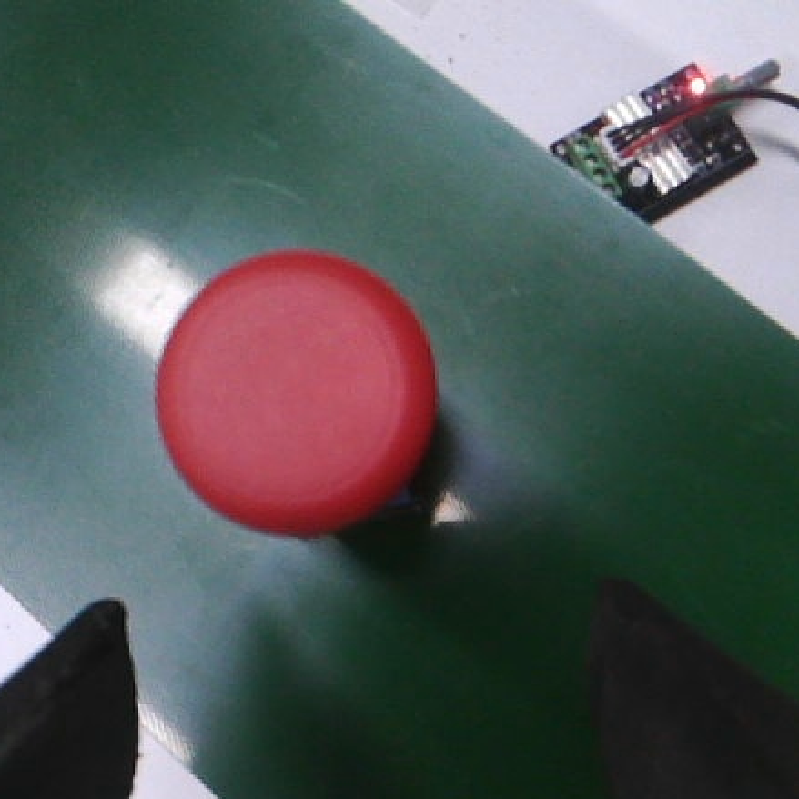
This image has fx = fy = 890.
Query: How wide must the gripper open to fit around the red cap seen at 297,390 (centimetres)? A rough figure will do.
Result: 4 cm.
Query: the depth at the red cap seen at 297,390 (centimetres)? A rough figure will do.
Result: 12 cm.
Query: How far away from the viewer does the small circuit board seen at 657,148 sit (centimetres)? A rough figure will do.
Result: 25 cm.
